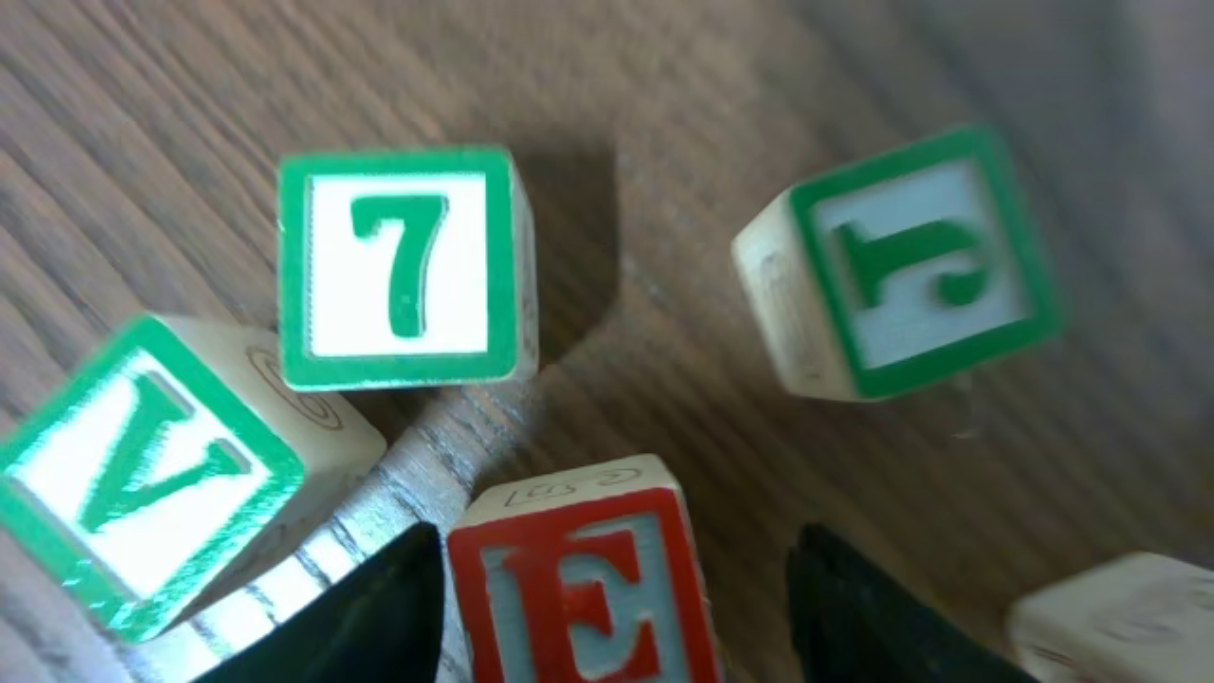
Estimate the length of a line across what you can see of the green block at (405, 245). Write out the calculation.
Actual span ≈ 2.9 cm
Edges: (401, 153), (412, 384)
Span in pixels = √((412 − 401)² + (384 − 153)²) = 231 px
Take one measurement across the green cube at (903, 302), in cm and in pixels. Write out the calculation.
Actual span ≈ 3.0 cm
Edges: (855, 165), (932, 382)
Span in pixels = √((932 − 855)² + (382 − 165)²) = 230 px
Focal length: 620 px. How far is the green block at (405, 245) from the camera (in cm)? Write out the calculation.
Distance from the camera = focal length × actual span ÷ span in pixels = 620 × 2.9 ÷ 231 = 7.8 cm
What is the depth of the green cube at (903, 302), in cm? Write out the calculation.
Distance from the camera = focal length × actual span ÷ span in pixels = 620 × 3.0 ÷ 230 = 8.1 cm
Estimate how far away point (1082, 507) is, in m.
0.11
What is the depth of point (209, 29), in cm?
10.9
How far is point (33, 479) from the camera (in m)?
0.07
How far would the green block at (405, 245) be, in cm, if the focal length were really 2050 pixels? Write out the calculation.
Distance from the camera = focal length × actual span ÷ span in pixels = 2050 × 2.9 ÷ 231 = 25.7 cm
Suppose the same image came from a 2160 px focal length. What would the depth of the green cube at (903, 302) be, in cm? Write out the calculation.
Distance from the camera = focal length × actual span ÷ span in pixels = 2160 × 3.0 ÷ 230 = 28.2 cm
